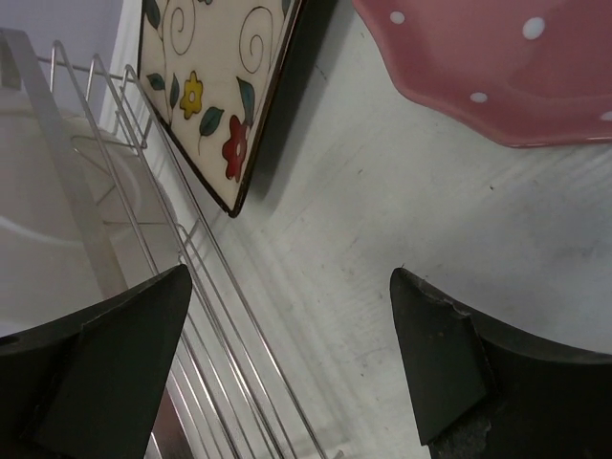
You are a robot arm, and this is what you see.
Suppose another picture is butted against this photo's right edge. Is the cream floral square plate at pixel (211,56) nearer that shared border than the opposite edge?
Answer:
no
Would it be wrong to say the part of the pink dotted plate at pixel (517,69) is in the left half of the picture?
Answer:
yes
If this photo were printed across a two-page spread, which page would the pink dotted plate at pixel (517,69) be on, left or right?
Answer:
right
